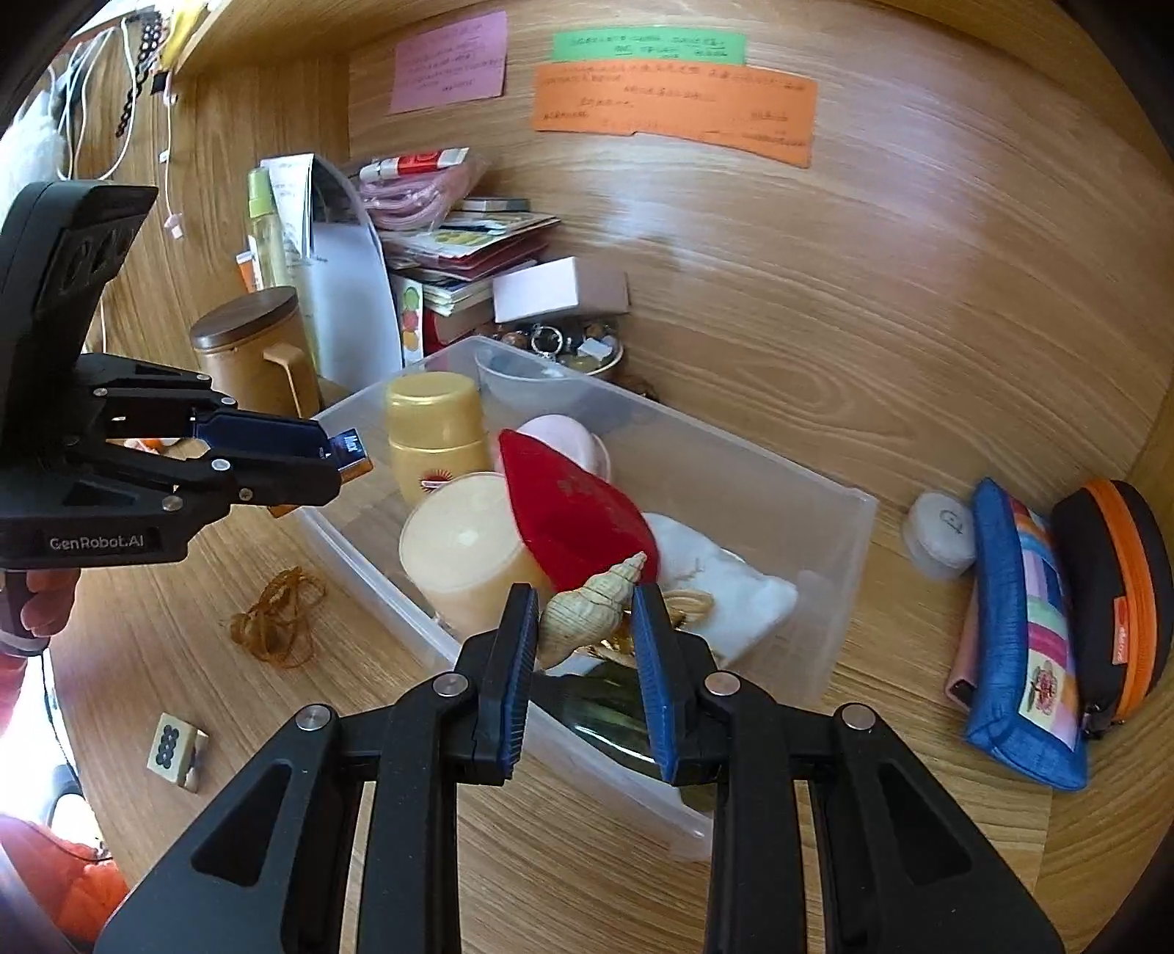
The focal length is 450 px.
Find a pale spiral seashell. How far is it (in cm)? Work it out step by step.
Location: (591, 613)
Edge pixels: (577, 588), (604, 640)
Apparent size = √((604 − 577)² + (640 − 588)²) = 59 px
Actual size ≈ 1.6 cm
Distance = focal length × actual size / apparent size = 450 × 1.6 / 59 = 12.2 cm
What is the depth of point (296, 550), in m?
0.234
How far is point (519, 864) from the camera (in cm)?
12.9
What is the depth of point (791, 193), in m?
0.217
